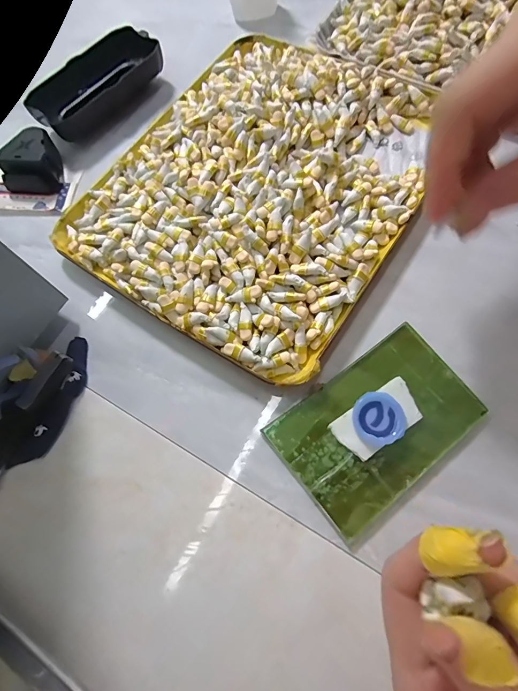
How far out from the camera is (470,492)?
7.22 inches

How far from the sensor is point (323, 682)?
16.2 cm

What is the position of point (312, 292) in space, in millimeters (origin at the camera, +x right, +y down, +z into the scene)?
(31, -31, 211)

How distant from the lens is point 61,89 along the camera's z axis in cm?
28.1

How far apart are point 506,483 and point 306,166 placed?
22.4cm

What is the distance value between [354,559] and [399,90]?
30.4 centimetres

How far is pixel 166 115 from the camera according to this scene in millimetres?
276

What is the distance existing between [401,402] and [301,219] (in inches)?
5.13

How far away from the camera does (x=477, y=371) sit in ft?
0.676

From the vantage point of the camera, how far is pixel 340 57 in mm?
278

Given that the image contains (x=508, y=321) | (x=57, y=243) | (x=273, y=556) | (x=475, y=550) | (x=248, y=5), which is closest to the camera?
(x=475, y=550)

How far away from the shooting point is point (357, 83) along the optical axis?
254 millimetres

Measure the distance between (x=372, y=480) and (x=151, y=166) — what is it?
0.243 meters

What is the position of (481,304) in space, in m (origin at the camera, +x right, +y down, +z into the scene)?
(0.134, -0.025, 0.218)

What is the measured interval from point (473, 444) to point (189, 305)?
17.6cm

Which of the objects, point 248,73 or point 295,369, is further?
point 248,73

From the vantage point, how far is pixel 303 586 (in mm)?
178

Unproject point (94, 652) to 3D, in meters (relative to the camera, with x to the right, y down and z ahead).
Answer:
(-0.075, 0.140, 0.165)

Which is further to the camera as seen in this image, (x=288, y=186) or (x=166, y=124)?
(x=166, y=124)

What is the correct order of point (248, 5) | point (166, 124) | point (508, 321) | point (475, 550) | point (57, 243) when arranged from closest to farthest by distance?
1. point (475, 550)
2. point (508, 321)
3. point (57, 243)
4. point (166, 124)
5. point (248, 5)

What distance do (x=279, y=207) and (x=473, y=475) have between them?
18.3cm

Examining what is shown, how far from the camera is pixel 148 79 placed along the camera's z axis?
0.965ft
